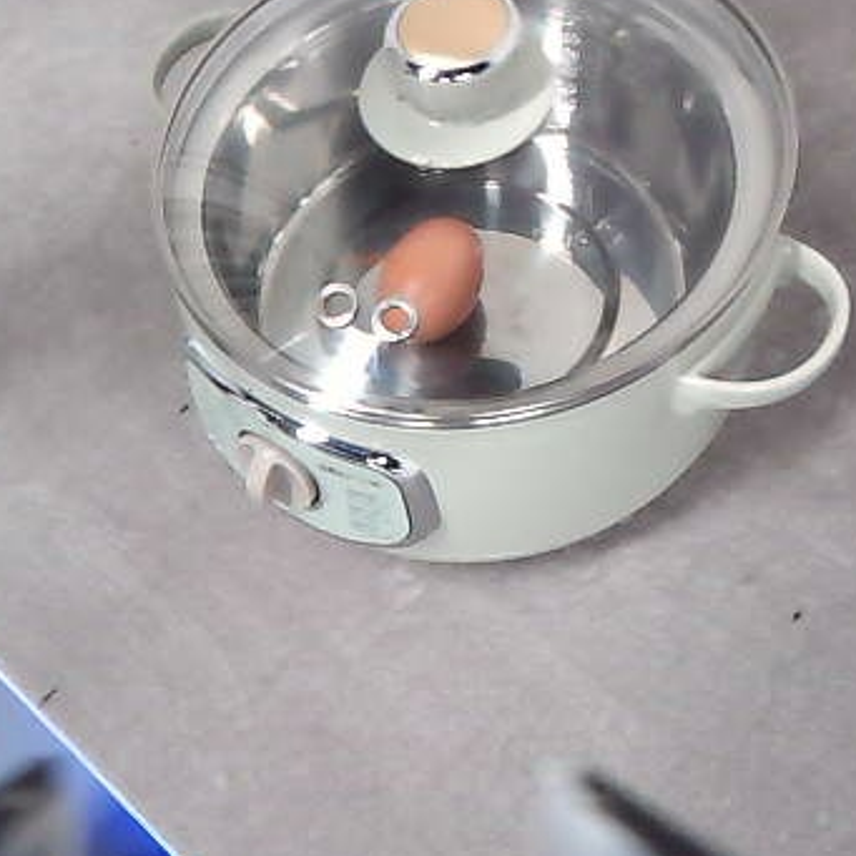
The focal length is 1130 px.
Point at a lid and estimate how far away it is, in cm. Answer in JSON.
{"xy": [465, 199], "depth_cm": 53.6}
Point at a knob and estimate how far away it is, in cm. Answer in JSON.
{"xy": [274, 480], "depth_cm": 43.7}
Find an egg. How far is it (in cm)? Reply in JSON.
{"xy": [430, 274], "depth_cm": 46.0}
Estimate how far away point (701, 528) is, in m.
0.499
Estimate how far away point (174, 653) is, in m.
0.513
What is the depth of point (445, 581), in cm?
50.8
